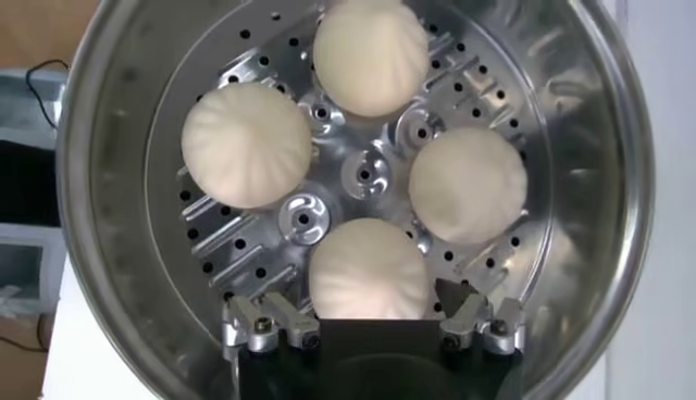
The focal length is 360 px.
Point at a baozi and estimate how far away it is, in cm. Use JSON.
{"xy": [368, 270], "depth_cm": 19.2}
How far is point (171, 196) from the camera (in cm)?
22.3
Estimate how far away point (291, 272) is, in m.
0.234
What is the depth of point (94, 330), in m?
0.331
